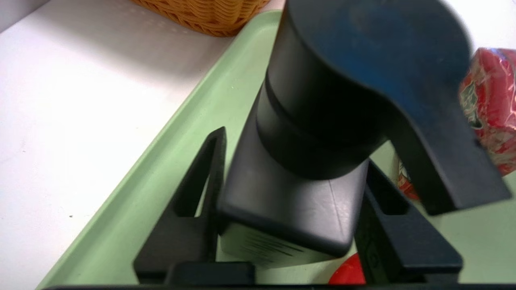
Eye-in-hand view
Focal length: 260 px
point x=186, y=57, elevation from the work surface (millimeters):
0
